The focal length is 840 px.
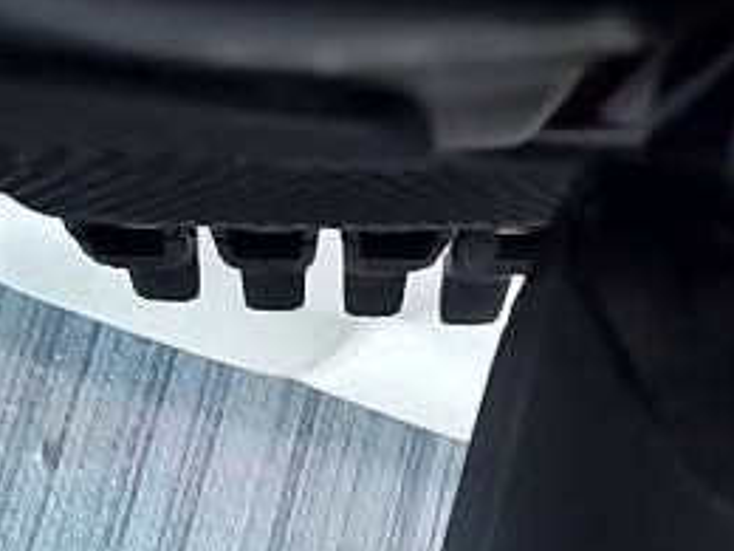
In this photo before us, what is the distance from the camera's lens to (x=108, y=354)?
56.9 cm

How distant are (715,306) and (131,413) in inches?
21.90

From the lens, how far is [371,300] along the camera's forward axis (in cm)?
15.4

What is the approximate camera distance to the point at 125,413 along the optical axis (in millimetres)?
566

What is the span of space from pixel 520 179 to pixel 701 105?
0.045ft

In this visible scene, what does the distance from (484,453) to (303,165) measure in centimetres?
2.6

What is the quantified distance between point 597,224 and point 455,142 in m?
0.01

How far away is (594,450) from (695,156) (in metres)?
0.02

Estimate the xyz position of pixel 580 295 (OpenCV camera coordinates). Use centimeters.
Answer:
(1.4, 0.2, 5.7)

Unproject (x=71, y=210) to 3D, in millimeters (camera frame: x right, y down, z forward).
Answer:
(-28, -6, 80)

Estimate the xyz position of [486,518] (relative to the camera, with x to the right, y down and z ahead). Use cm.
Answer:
(0.9, 1.8, 6.2)

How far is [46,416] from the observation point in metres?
0.55

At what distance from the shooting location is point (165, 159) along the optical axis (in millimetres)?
68

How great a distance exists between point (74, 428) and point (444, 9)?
553 millimetres

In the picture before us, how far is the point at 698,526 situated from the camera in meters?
0.05

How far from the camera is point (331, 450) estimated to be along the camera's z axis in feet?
2.01

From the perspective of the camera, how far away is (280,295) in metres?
0.14

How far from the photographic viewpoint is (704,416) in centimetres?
5.0
